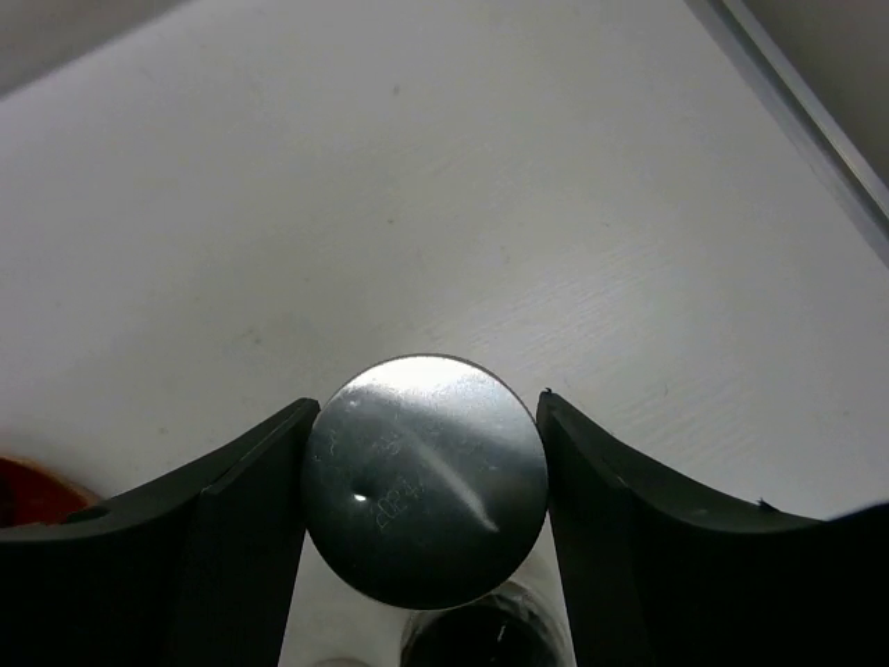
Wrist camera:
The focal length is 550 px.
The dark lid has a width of 5.0 centimeters.
